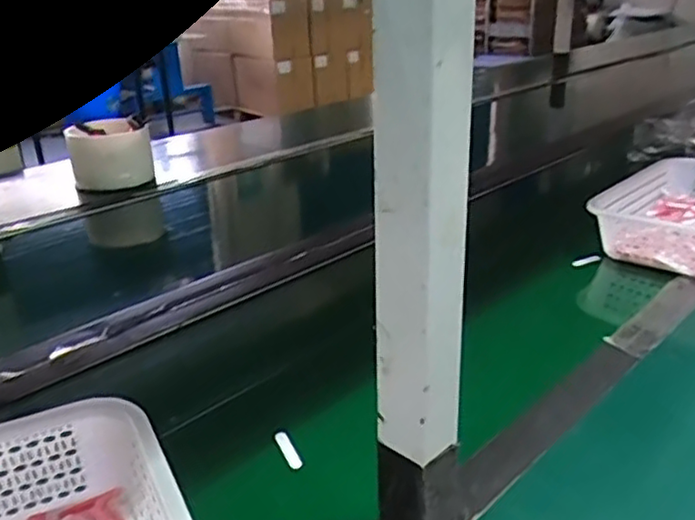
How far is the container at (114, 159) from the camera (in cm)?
136.9
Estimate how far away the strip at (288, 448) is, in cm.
60.7
